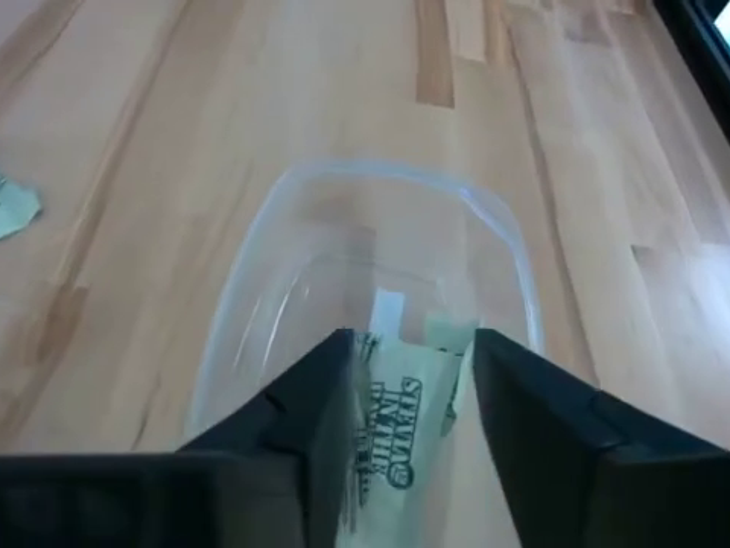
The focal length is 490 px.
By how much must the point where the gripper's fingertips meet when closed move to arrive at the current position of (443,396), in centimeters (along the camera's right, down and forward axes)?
(1.2, 2.1, 5.1)

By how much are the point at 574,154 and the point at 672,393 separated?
0.459 feet

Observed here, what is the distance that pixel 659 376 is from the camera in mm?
206

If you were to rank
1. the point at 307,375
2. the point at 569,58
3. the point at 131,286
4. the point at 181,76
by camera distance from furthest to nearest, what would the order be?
the point at 569,58, the point at 181,76, the point at 131,286, the point at 307,375

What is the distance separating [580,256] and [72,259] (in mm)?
222

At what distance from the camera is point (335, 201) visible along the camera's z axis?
231mm

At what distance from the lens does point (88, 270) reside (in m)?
0.194

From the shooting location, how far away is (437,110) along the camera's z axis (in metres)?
0.280

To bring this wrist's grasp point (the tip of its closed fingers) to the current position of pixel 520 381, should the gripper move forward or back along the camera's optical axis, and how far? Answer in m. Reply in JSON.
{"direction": "back", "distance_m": 0.029}

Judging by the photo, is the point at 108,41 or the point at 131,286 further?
the point at 108,41

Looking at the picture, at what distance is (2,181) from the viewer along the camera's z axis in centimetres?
20.6

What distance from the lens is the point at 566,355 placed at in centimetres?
20.5

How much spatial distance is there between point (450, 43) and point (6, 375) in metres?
0.296

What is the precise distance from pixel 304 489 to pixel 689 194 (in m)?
0.296

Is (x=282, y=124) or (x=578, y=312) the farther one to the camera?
(x=282, y=124)

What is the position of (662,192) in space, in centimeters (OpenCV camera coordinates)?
(16.7, -4.6, 27.2)

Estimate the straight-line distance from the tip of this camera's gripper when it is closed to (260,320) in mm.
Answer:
99

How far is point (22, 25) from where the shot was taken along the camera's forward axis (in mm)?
265

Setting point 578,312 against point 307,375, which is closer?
point 307,375

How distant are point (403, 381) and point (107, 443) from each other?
0.321ft

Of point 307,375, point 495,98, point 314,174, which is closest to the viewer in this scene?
point 307,375

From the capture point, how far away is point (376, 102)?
0.275 m

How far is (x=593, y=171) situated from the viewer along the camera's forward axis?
0.895 feet

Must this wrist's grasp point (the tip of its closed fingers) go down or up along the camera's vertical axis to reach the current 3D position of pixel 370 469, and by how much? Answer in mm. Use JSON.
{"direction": "down", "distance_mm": 40}

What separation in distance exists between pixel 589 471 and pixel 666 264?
8.73 inches

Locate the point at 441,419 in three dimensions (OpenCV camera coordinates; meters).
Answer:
(0.025, 0.046, 0.158)

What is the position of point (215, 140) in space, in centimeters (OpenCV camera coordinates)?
(-7.2, -6.4, 24.1)
